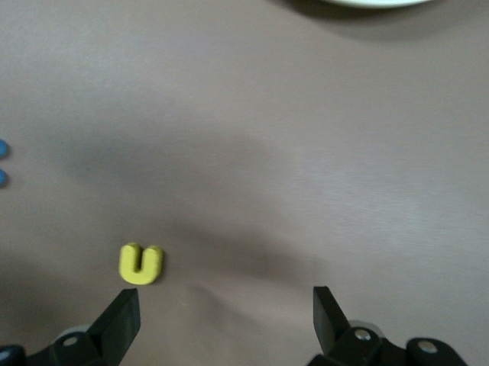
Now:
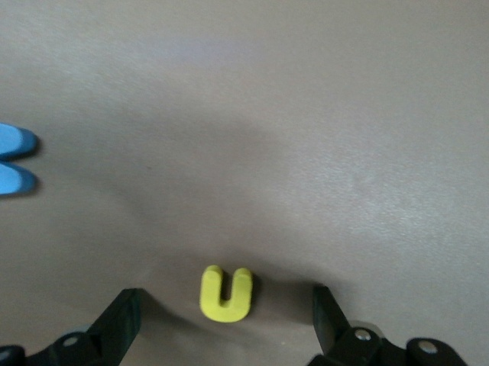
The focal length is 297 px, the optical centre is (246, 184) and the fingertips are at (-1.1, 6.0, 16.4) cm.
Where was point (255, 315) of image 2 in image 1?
[162, 280]
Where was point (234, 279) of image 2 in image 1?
[145, 252]
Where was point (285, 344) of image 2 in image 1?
[186, 305]
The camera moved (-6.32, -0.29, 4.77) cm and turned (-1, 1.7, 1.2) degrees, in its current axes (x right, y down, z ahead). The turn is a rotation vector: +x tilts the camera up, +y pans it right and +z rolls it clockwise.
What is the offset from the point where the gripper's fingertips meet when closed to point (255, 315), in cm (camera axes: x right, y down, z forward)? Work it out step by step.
Same point in image 1: (162, 280)
Lens distortion: small
With the camera's turn undone = (162, 280) rotated by (1, -1.7, -1.2) degrees = (155, 277)
Shift in x = 155 − 255 = -100 px
Pixels from centre = 155 − 246 = -91 px
Depth = (focal length × move right − pixels from centre × move ahead) / shift = (297 × (-6.32) − (-91) × 4.77) / (-100) = (-1877.04 − (-434.07)) / (-100) = -1442.97 / (-100) = 14.4 cm
Right of the camera = (x − centre x) × depth / focal length = (255 − 246) × 14.4 / 297 = 0.4 cm
Down from the camera = (y − centre y) × depth / focal length = (315 − 184) × 14.4 / 297 = 6.4 cm
From the fingertips = (right, down, depth) − fingertips = (0.4, 6.4, 14.4) − (-1.1, 6.0, 16.4) = (1.5, 0.4, -2.0) cm
Between the fingers? yes
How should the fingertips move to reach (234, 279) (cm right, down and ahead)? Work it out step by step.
Same point in image 1: (145, 252)
Lens distortion: small
With the camera's turn undone = (145, 252) rotated by (1, -1.7, -1.2) degrees = (137, 249)
Shift in x = 137 − 234 = -97 px
Pixels from centre = 137 − 246 = -109 px
Depth = (focal length × move right − pixels from centre × move ahead) / shift = (297 × (-6.32) − (-109) × 4.77) / (-97) = (-1877.04 − (-519.93)) / (-97) = -1357.11 / (-97) = 14.0 cm
Right of the camera = (x − centre x) × depth / focal length = (234 − 246) × 14.0 / 297 = -0.6 cm
Down from the camera = (y − centre y) × depth / focal length = (279 − 184) × 14.0 / 297 = 4.5 cm
From the fingertips = (right, down, depth) − fingertips = (-0.6, 4.5, 14.0) − (-1.1, 6.0, 16.4) = (0.5, -1.5, -2.4) cm
Between the fingers? maybe
